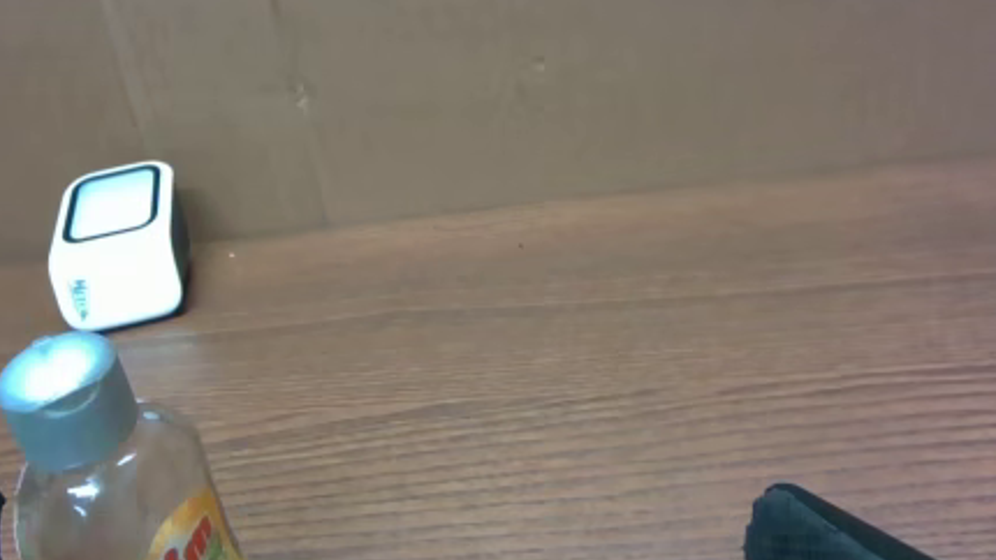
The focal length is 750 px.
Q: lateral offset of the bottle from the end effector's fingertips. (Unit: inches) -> left 2.7
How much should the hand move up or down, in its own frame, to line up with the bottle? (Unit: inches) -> down 3.1
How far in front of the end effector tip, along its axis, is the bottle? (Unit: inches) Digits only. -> 3.1
